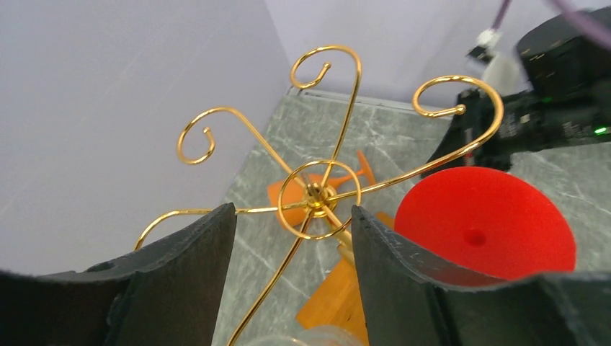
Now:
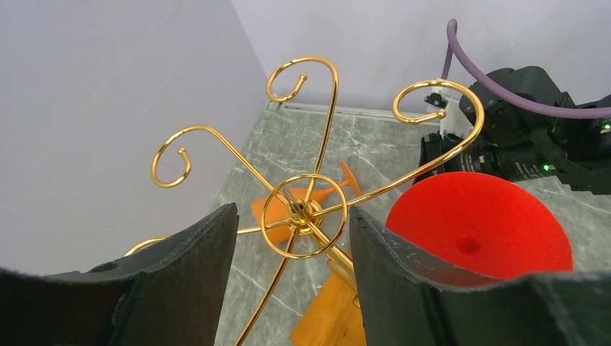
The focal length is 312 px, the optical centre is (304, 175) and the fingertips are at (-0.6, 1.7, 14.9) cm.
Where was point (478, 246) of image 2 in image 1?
[485, 238]
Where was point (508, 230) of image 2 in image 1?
[516, 225]
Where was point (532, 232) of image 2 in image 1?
[540, 229]
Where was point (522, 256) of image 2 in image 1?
[528, 251]
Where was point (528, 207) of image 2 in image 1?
[538, 205]
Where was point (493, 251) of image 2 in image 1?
[500, 244]
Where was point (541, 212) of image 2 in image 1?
[550, 210]
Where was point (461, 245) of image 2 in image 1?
[468, 237]
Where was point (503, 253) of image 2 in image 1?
[509, 246]
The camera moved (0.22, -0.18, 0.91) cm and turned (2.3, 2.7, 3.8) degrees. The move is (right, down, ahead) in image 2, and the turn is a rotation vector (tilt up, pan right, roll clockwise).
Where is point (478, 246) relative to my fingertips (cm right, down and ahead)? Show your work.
Same point in image 1: (485, 238)
Lens distortion: small
Corrected for the turn = (485, 238) rotated by (-2.3, -2.7, -3.8) degrees = (471, 238)
Shift in y = 238 - 246 = -8 px, too small to triangulate
Depth by eye ~ 14.1 cm
Right of the camera ~ 8.0 cm
Down from the camera ~ 3.3 cm
Offset = (right, down, depth) - fingertips = (8.0, 3.3, 14.1) - (-0.6, 1.7, 14.9) = (8.6, 1.6, -0.8) cm
Between the fingers? no
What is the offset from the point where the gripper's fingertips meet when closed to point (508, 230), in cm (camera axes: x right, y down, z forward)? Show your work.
Same point in image 1: (516, 225)
Lens distortion: small
Corrected for the turn = (516, 225) rotated by (-2.3, -2.7, -3.8) degrees = (500, 223)
Shift in x = 500 - 508 = -8 px, too small to triangulate
Depth by eye ~ 13.9 cm
Right of the camera = (x - centre x) * depth / focal length = (508 - 304) * 13.9 / 312 = 9.1 cm
Down from the camera = (y - centre y) * depth / focal length = (230 - 175) * 13.9 / 312 = 2.5 cm
Offset = (right, down, depth) - fingertips = (9.1, 2.5, 13.9) - (-0.6, 1.7, 14.9) = (9.7, 0.8, -1.0) cm
Between the fingers? no
